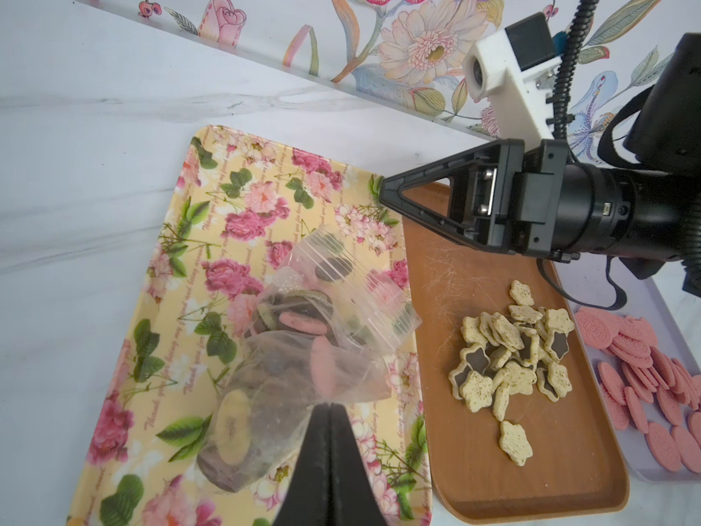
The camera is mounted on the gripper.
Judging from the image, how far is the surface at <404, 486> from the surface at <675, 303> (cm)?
56.4 cm
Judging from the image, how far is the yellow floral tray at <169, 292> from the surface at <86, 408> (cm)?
7.7 cm
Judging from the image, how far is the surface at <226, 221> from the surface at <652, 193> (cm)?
29.3 cm
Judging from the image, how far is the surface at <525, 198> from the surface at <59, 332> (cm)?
29.2 cm
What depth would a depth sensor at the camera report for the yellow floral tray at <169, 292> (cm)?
20.6 cm
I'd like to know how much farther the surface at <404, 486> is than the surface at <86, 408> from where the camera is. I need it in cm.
5.6 cm
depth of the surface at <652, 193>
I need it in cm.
19.0 cm
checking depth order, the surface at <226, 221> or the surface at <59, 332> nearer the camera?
The surface at <59, 332>
